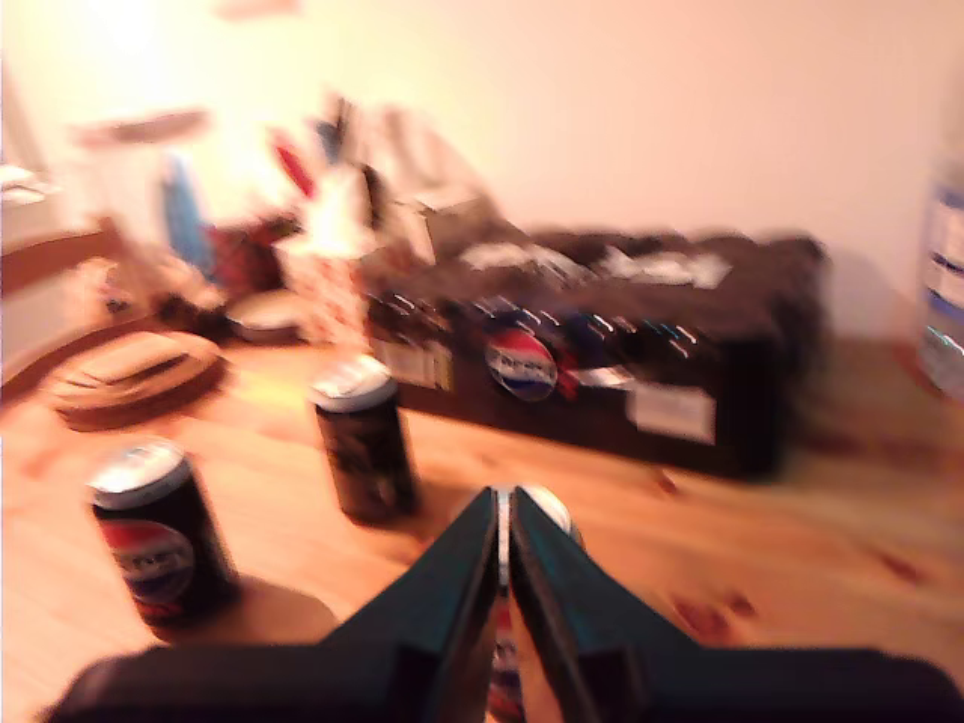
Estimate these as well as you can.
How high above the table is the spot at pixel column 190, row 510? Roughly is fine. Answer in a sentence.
Relative to the table, the height of the spot at pixel column 190, row 510 is 8 centimeters.

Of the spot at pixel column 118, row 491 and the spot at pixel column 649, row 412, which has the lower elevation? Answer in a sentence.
Of the spot at pixel column 118, row 491 and the spot at pixel column 649, row 412, the spot at pixel column 649, row 412 is lower.

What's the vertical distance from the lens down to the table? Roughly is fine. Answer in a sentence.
The lens's height over the table is 33 centimeters.

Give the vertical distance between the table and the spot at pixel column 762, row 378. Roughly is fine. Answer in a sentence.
Relative to the table, the height of the spot at pixel column 762, row 378 is 9 centimeters.

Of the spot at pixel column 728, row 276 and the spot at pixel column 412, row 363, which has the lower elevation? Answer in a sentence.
Of the spot at pixel column 728, row 276 and the spot at pixel column 412, row 363, the spot at pixel column 412, row 363 is lower.

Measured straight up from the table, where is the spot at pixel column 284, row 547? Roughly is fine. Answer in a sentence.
Measured up from the table, the spot at pixel column 284, row 547 is at 0 centimeters.

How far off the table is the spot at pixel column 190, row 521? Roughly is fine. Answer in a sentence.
The spot at pixel column 190, row 521 is 8 centimeters above the table.

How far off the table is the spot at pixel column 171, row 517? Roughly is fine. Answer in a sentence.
The spot at pixel column 171, row 517 is 9 centimeters above the table.

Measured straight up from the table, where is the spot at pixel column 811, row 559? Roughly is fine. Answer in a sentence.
Relative to the table, the height of the spot at pixel column 811, row 559 is 0 centimeters.

